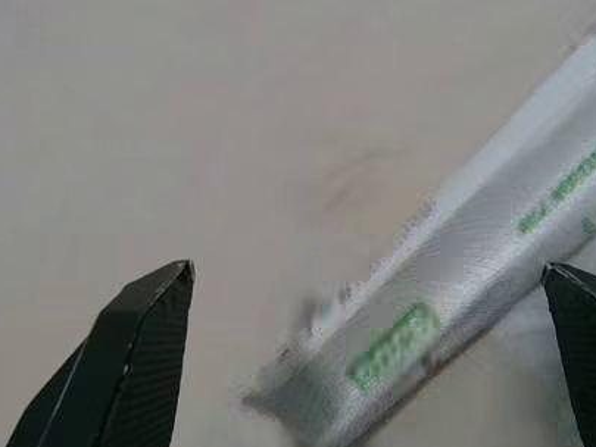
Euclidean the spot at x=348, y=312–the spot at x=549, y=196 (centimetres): 4.4
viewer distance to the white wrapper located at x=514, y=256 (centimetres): 11.0
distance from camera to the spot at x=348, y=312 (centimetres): 11.8
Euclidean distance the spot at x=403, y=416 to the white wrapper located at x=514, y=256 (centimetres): 4.5
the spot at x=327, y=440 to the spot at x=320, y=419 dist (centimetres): 0.4
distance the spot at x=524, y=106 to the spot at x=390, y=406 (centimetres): 6.7
